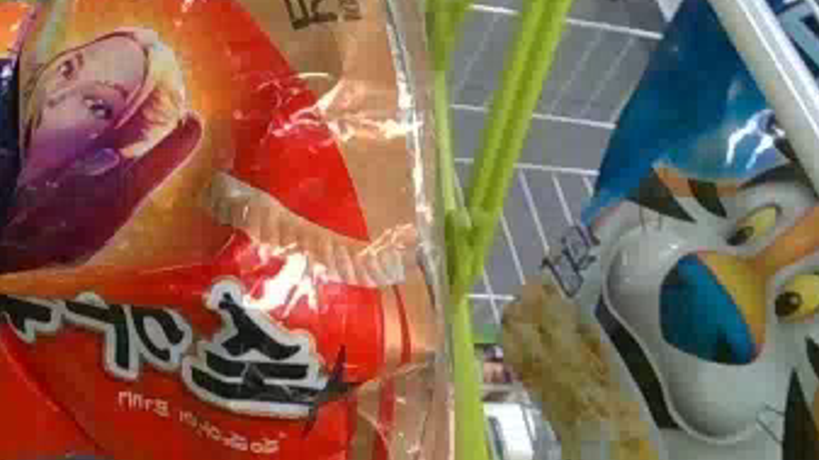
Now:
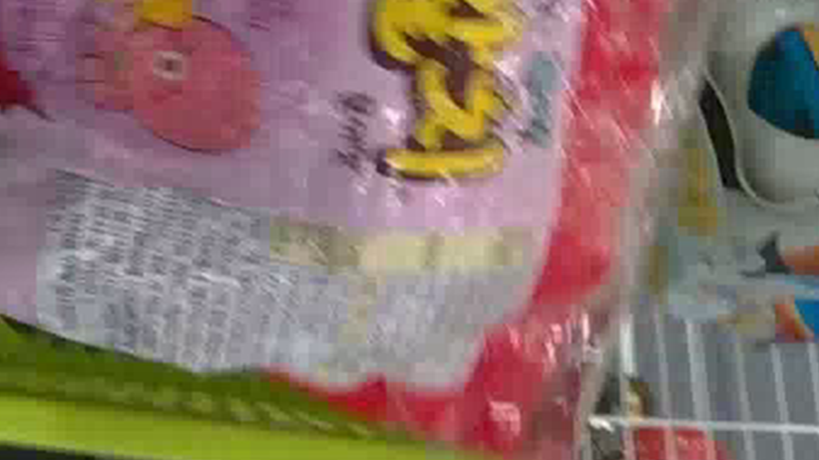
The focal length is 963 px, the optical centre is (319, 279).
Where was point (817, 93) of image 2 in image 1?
[731, 316]
